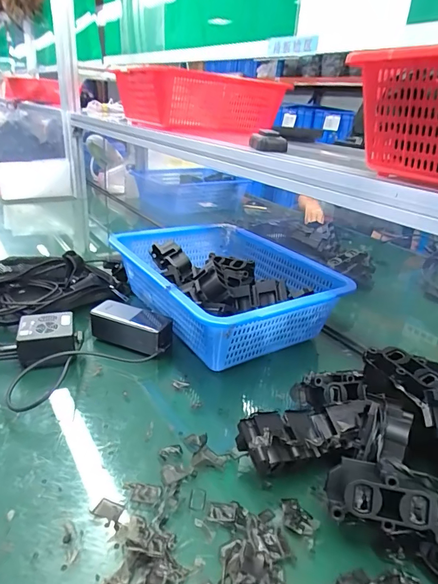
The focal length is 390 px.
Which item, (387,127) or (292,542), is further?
(387,127)

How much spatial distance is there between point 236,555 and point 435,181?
0.411 meters

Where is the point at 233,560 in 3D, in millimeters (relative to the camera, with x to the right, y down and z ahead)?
(13, 241, 350)

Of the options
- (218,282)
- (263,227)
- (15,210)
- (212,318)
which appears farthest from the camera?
(15,210)

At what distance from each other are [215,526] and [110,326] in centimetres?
35.5

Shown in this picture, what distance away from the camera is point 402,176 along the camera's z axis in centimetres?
43.3

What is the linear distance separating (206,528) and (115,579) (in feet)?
0.296

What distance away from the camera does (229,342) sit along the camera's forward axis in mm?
551

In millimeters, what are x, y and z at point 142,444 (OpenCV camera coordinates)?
(-91, 182, 464)

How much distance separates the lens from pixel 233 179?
1.485 m

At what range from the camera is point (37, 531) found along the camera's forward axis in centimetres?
36.3

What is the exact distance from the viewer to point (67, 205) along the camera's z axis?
168.0 centimetres

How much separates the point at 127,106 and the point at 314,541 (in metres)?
1.039

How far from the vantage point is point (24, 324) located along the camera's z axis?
1.964 feet

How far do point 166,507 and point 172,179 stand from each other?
1453 millimetres

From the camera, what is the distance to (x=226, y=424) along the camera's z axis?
1.648 feet

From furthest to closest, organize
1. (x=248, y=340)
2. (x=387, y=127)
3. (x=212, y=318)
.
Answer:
(x=248, y=340), (x=212, y=318), (x=387, y=127)

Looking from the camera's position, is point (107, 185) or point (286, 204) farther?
point (107, 185)

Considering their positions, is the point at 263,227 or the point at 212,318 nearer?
the point at 212,318

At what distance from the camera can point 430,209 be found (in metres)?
0.409

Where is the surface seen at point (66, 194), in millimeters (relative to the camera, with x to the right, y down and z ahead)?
(-659, -423, 1689)

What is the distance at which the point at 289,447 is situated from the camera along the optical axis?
1.357ft
